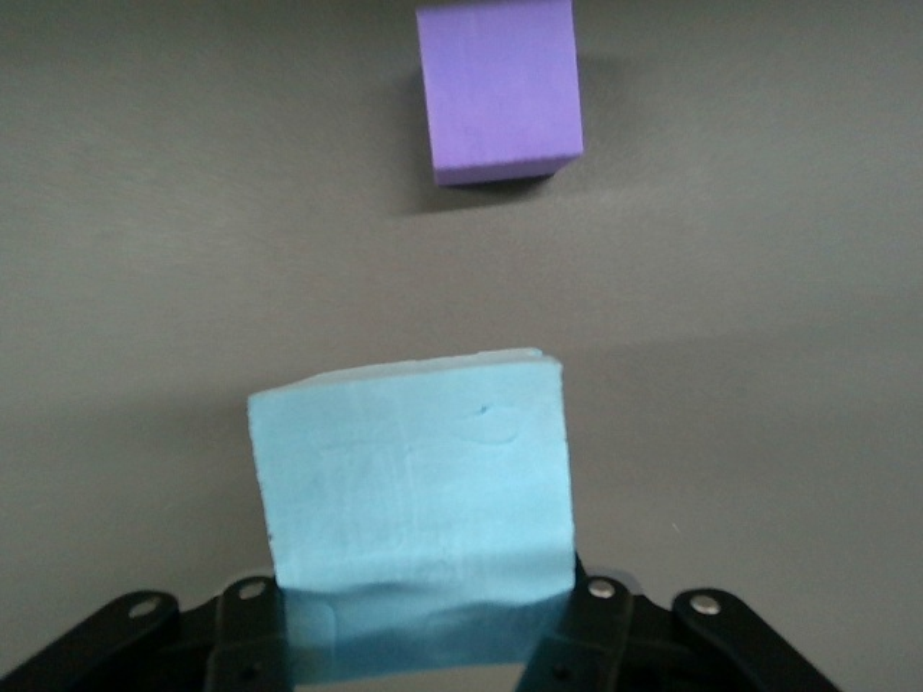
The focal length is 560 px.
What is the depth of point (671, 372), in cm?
30.5
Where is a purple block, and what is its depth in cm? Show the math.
Location: (498, 56)
Endpoints: (425, 97), (577, 81)
Span in pixels = √((577 - 425)² + (97 - 81)²) = 153 px
True span ≈ 6.3 cm
Depth = focal length × true span / span in pixels = 560 × 6.3 / 153 = 23.1 cm
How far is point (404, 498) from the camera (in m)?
0.113
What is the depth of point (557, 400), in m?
0.109
